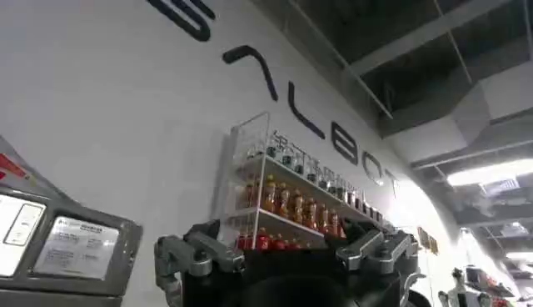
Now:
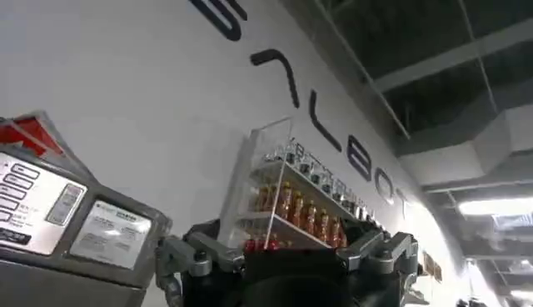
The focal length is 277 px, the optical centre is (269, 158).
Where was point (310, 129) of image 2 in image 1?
[291, 121]
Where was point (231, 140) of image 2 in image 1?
[211, 141]
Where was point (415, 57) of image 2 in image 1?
[388, 37]
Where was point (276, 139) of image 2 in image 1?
[257, 134]
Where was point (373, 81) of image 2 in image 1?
[349, 65]
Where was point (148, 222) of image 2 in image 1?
[116, 231]
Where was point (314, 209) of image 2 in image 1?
[301, 199]
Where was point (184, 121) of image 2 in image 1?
[160, 127]
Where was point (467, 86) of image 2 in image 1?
[442, 60]
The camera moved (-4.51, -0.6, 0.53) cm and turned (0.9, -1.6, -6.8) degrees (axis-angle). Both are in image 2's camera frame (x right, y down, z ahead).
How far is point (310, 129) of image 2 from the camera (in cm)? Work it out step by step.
In image 1: (291, 121)
Lens distortion: small
With the camera's turn undone = (291, 121) rotated by (-0.9, 1.6, 6.8) degrees = (303, 129)
Parallax in x = 303 − 310 = -7 px, too small to triangulate
Depth ≈ 168.9 cm
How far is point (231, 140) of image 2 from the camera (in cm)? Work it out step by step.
In image 1: (211, 141)
Lens distortion: small
With the camera's turn undone = (211, 141) rotated by (-0.9, 1.6, 6.8) degrees = (221, 139)
Parallax in x = 221 − 231 = -10 px
Pixels from centre = 221 − 269 = -48 px
Depth = (focal length × move right − pixels from centre × move ahead) / parallax = (277 × (-4.51) − (-48) × 0.53) / (-10) = (-1249.27 − (-25.44)) / (-10) = -1223.83 / (-10) = 122.4 cm
